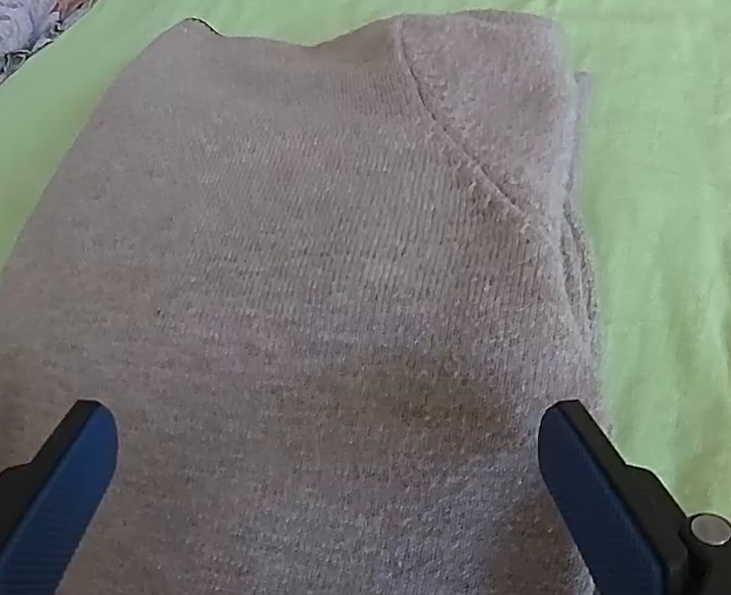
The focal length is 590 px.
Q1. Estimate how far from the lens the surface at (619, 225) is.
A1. Roughly 21.9 cm.

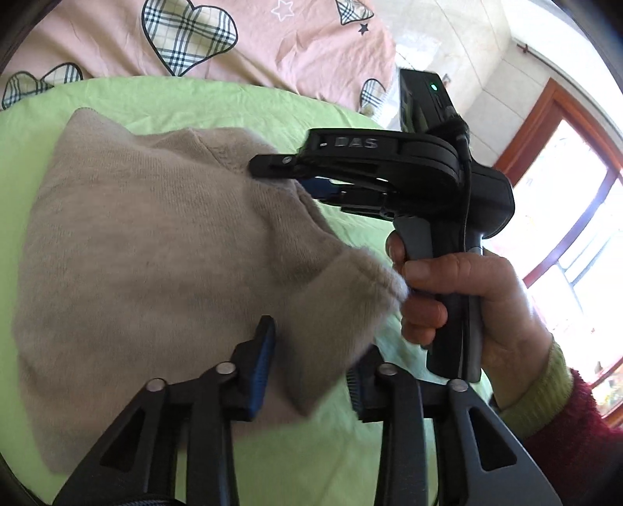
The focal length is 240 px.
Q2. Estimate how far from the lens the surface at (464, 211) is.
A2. Roughly 10.6 cm.

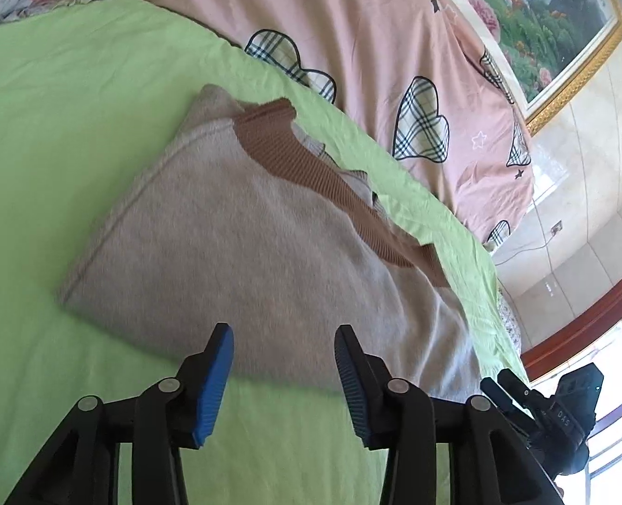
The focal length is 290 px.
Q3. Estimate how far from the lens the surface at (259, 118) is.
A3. Roughly 26.9 cm.

